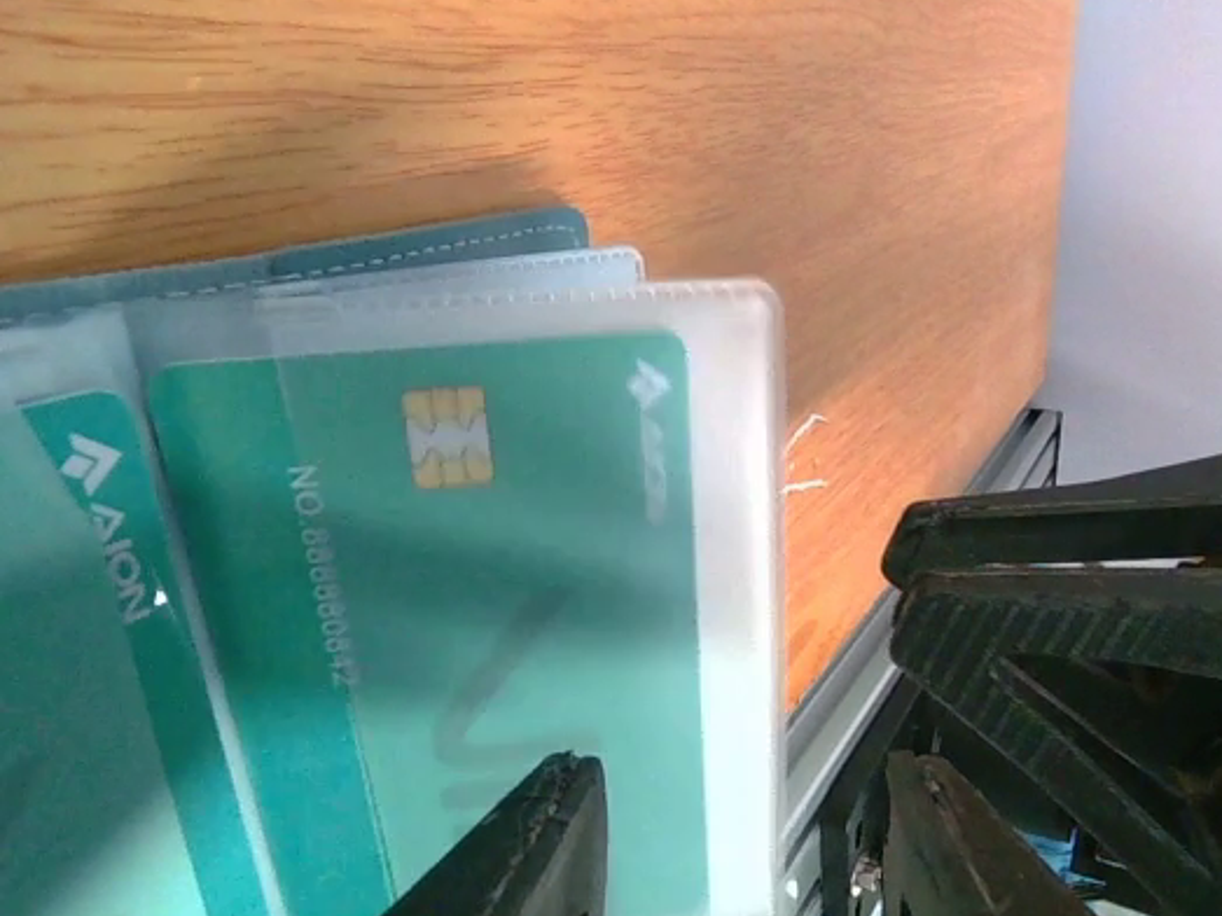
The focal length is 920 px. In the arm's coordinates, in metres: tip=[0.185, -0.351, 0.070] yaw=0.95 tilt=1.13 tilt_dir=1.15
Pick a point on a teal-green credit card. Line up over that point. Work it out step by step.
Teal-green credit card: pixel (445, 536)
Going straight down, the gripper lands at: (483, 725)
Error right in the picture: about -0.002 m
Error up in the picture: about 0.025 m
Picture right, in the arm's axes = (cos(yaw), sin(yaw)) = (cos(0.95), sin(0.95)) = (0.582, 0.813)
Picture up, in the arm's axes = (-sin(yaw), cos(yaw)) = (-0.813, 0.582)
Move = error right * picture right + error up * picture up = -0.002 * (0.582, 0.813) + 0.025 * (-0.813, 0.582) = (-0.021, 0.013) m
New position = tip + move = (0.185, -0.351) + (-0.021, 0.013) = (0.164, -0.338) m
Length of the move = sqrt((-0.021)^2 + 0.013^2) = 0.025 m
Lined up to begin with (within 0.02 m)? 0.025 >= 0.02, so no
